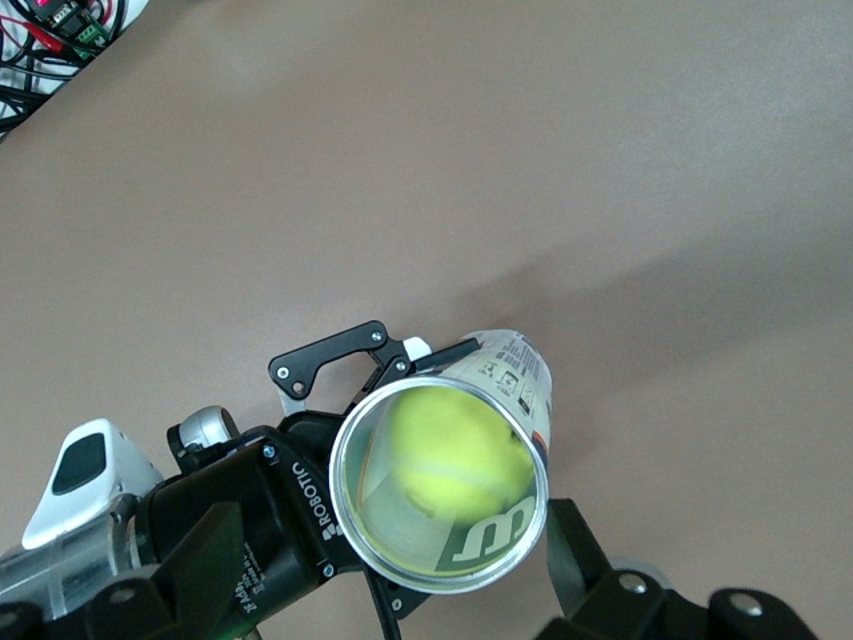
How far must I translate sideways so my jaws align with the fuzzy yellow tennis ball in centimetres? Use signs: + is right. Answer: 2.4
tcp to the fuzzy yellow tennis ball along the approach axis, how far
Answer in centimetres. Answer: 3.6
